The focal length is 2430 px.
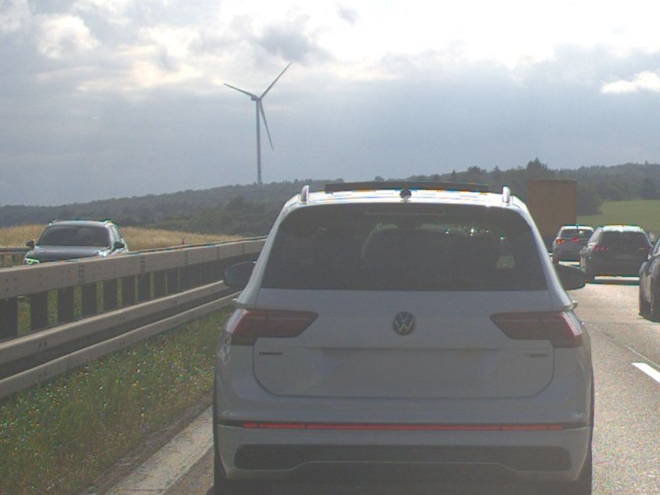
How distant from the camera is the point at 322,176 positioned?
10.7m

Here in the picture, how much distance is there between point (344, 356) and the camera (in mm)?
10762

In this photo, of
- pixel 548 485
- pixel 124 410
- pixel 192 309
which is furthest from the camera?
pixel 192 309

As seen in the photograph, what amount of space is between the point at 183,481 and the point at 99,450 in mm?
796

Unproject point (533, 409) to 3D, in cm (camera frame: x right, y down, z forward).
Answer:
(92, 73, 1099)

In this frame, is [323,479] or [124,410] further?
[124,410]

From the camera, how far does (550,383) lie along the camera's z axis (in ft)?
35.3

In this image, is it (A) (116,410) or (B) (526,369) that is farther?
(A) (116,410)

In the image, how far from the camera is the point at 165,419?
17069 millimetres

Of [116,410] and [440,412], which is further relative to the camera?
[116,410]

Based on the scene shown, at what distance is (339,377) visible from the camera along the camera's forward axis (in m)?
10.8

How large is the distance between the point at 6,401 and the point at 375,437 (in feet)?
11.6

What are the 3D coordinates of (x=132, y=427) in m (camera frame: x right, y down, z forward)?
(-1.27, 1.16, 15.81)

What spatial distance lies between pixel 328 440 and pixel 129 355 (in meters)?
8.30

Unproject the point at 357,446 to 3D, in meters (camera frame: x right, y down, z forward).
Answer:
(0.12, 0.87, 10.69)

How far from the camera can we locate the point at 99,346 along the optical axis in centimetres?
1758

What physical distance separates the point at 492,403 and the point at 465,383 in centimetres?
15

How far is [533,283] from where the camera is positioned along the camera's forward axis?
35.4 feet

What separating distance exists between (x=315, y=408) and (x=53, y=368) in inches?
177

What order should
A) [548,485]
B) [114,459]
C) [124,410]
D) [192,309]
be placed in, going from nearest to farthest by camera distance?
[548,485]
[114,459]
[124,410]
[192,309]

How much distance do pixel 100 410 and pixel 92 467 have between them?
89 cm

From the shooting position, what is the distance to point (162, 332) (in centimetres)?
2072

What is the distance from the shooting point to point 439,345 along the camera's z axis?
11.0 metres
